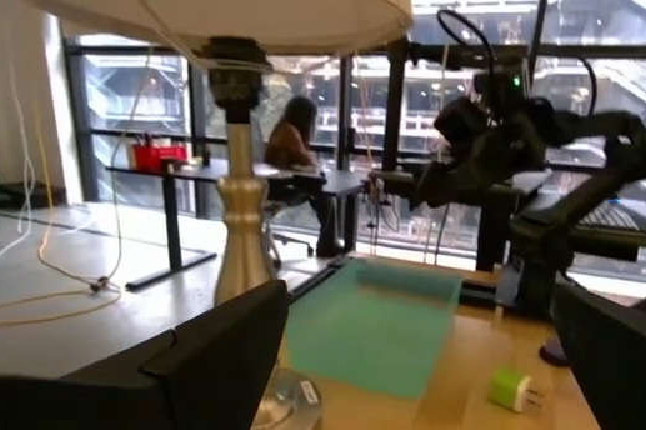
The sideways and vertical offset from the gripper's axis to the small green plug located at (514, 390) is 13.4 centimeters right and 26.0 centimeters down.
Along the camera's viewing axis, the small green plug located at (514, 390) is 43.9 centimeters out.
